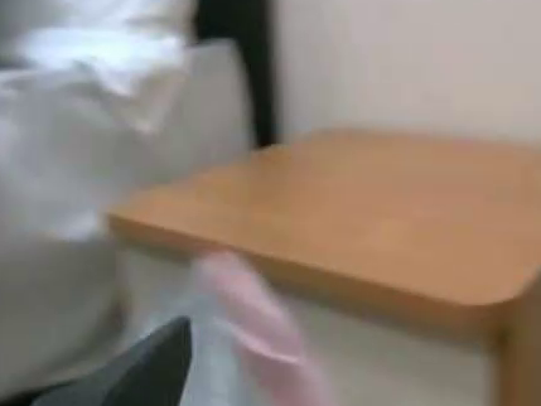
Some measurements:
### whats closer to the camera the spot at pixel (37, 148) or the spot at pixel (87, 25)
Answer in JSON.
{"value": "spot at pixel (37, 148)"}

### is the spot at pixel (193, 98) further away than 1 m from cam
Answer in JSON.
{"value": false}

### what depth is the spot at pixel (503, 146) at
Measure in metres. Answer in JSON.
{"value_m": 0.624}

### How far into the scene is the spot at pixel (73, 211), counting from the camera? Measure in metres. Answer in JSON.
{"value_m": 0.626}

### Less than 1.5 m from the camera: is that where the spot at pixel (392, 162) is? Answer in JSON.
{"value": true}

### Report the point-to-point distance between the spot at pixel (392, 162) and the spot at pixel (503, 146). Measure in metres. Answer in JSON.
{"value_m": 0.126}

